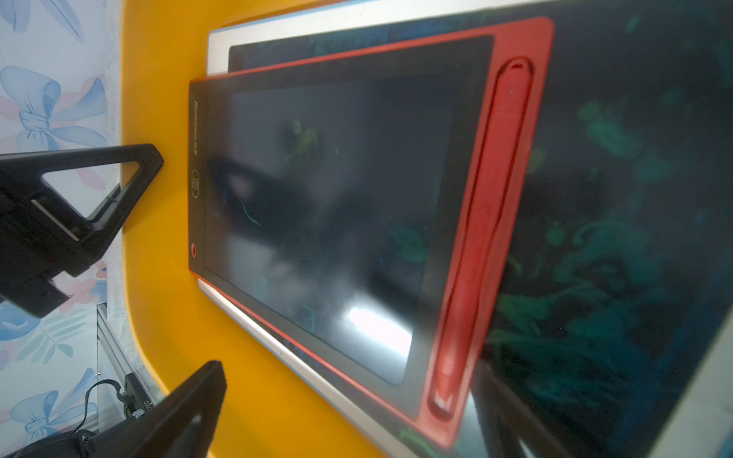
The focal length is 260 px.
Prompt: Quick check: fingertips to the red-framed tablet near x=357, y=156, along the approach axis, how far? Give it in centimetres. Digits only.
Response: 5.2

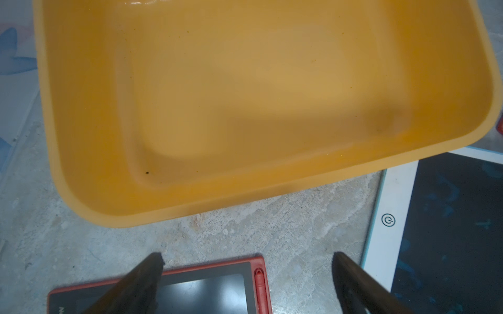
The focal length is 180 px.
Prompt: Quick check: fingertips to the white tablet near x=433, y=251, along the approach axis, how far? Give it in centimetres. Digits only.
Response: 6.3

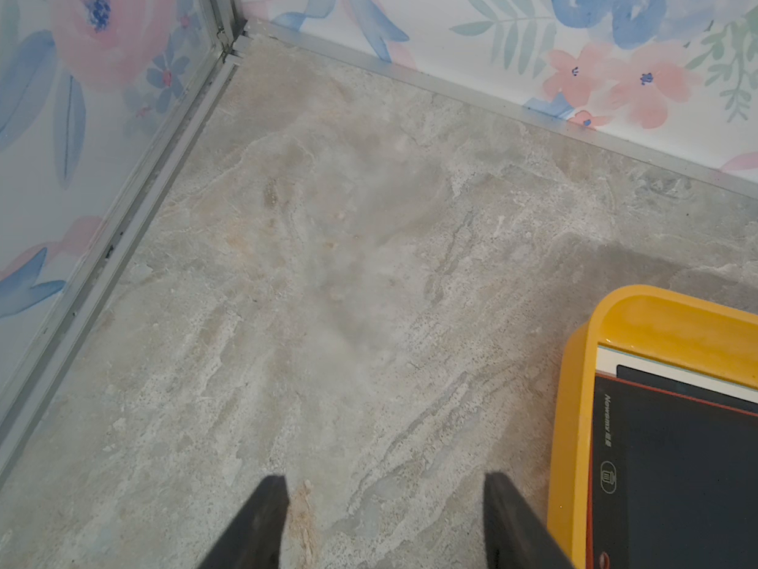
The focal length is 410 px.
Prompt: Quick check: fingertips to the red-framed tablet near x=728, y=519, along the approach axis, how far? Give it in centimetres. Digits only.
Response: 13.4

